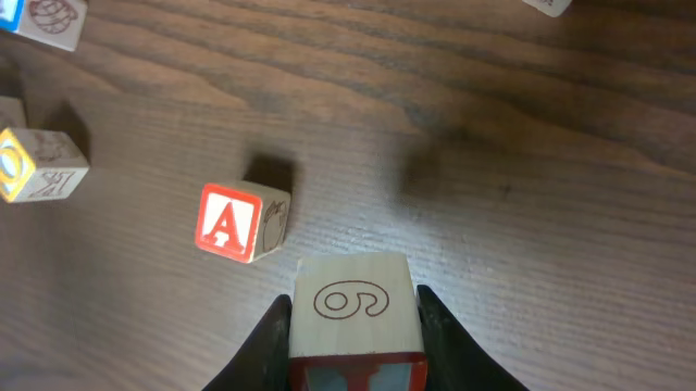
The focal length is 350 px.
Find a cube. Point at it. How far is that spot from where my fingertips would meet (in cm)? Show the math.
Where the fingertips would meet: at (343, 323), depth ≈ 9.5 cm
Cube: at (356, 338), depth ≈ 7.5 cm
Ahead = object depth - fingertip depth = 7.5 - 9.5 = -2.0 cm
Right of the fingertips ≈ 0.3 cm
Down from the fingertips ≈ -0.4 cm
Distance = √(ahead² + right² + down²) = √((-2.0)² + 0.3² + (-0.4)²) = 2.1 cm
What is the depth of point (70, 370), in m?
0.23
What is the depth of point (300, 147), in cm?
17.3
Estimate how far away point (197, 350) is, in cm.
19.8
